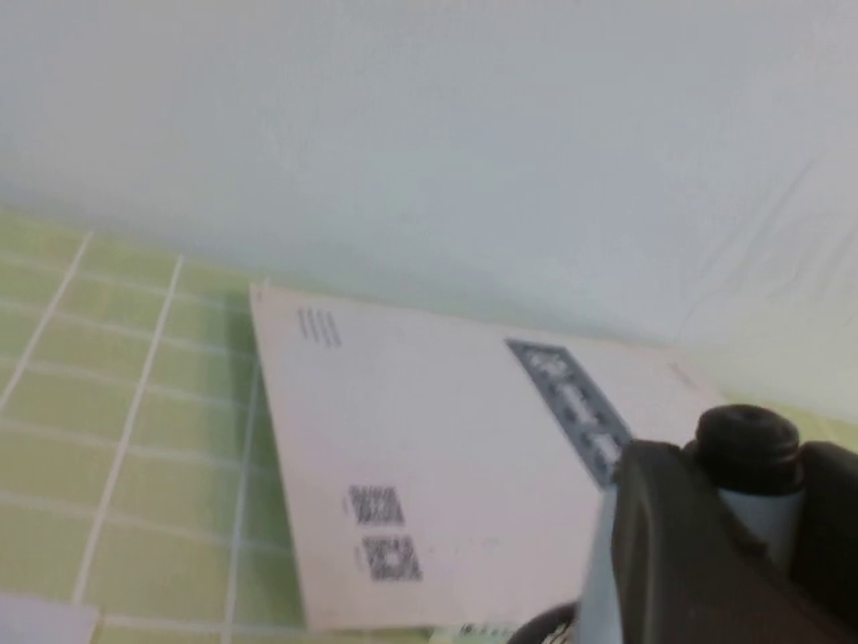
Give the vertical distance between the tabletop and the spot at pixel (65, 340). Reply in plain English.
Its height is 0.000 m.
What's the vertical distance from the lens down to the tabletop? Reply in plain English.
It's 0.230 m up.
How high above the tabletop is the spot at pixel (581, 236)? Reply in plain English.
Its height is 0.063 m.
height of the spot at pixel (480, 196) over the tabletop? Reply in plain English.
It's 0.072 m up.
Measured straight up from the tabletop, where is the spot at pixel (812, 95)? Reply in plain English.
Its height is 0.174 m.
